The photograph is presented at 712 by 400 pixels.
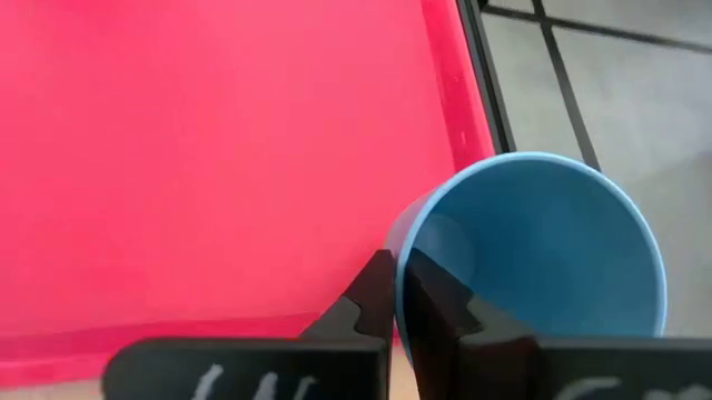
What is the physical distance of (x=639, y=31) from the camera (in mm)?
1860

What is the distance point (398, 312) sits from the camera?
0.292 ft

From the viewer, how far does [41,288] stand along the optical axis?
17.1 cm

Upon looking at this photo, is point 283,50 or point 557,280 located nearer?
point 557,280

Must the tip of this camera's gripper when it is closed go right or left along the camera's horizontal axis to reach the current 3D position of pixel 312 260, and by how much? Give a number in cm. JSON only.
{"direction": "left", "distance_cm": 3.6}

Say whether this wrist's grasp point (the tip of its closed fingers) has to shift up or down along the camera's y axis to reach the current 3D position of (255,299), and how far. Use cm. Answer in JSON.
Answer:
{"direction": "down", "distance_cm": 3.3}

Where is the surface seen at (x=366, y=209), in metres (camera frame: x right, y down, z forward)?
(0.006, 0.004, 0.226)

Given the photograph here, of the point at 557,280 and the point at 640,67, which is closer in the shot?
the point at 557,280

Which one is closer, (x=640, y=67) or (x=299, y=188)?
(x=299, y=188)

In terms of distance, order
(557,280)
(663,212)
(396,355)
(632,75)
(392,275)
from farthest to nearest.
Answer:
1. (632,75)
2. (663,212)
3. (396,355)
4. (557,280)
5. (392,275)

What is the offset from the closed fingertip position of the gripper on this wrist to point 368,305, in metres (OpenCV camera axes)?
(-0.008, 0.001, -0.039)

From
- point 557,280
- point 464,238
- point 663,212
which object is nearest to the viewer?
point 557,280

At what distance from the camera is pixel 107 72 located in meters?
0.220

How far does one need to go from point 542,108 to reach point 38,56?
1608 millimetres

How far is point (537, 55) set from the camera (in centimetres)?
159.8

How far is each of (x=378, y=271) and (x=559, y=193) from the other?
0.219 ft

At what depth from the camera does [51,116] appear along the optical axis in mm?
202

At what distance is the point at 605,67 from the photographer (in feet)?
5.548

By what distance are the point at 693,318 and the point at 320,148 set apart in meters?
1.676

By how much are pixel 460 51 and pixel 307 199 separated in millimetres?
164

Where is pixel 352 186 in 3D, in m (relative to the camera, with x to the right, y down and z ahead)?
(-0.003, -0.011, 0.230)

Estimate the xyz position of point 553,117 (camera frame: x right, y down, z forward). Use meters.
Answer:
(0.808, -0.352, 1.469)

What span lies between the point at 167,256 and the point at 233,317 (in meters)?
0.048

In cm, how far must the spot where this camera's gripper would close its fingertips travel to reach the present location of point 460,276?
5.7

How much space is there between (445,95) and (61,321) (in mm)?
269

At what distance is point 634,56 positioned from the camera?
5.839 feet

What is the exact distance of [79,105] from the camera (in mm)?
208
